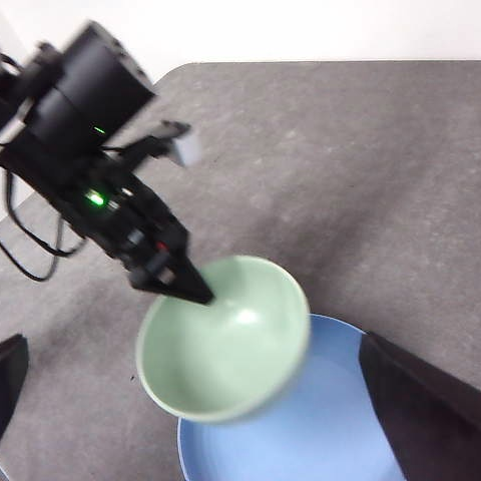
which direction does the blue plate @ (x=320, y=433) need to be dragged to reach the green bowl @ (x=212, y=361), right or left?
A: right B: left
B: left
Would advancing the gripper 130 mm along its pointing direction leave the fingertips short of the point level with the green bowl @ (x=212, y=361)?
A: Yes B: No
A: Yes
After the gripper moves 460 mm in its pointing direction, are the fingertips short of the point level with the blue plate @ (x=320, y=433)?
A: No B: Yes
A: No
